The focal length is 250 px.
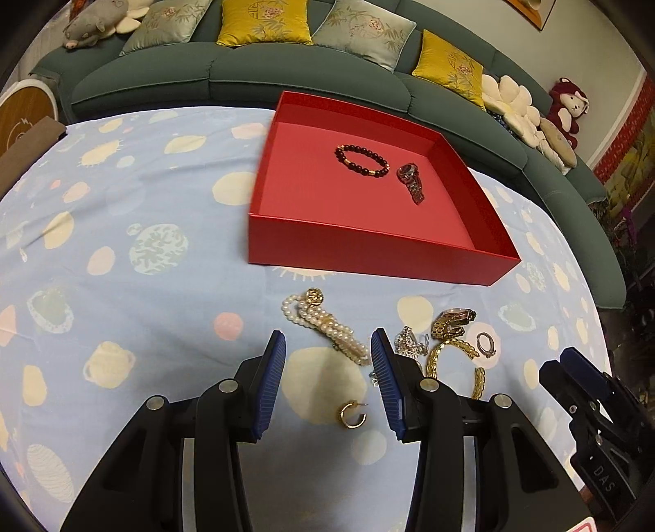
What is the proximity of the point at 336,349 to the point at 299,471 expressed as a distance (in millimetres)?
82

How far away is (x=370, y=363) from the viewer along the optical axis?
0.522 ft

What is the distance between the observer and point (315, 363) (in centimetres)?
15.1

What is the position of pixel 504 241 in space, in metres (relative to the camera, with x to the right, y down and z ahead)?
(0.179, -0.035, 0.212)

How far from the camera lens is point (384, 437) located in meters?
0.135

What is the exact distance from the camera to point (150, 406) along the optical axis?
0.199ft

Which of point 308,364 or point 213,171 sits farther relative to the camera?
point 213,171

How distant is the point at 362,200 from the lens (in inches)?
9.65

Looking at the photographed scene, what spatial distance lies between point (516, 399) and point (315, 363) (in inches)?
7.67

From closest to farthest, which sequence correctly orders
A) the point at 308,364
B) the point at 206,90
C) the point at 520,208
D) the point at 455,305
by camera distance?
the point at 308,364, the point at 455,305, the point at 520,208, the point at 206,90

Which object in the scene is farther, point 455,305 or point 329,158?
point 329,158

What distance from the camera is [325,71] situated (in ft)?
2.084

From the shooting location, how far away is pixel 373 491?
0.112m

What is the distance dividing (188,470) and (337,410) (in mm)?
100

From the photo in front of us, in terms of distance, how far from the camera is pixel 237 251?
0.179 metres

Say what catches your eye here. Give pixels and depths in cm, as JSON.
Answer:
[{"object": "counter", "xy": [123, 287], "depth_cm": 13.8}, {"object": "tray", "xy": [381, 250], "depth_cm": 16.9}]

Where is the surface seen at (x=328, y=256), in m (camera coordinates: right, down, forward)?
(0.000, -0.013, 0.172)

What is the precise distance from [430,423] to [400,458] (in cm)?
10.5
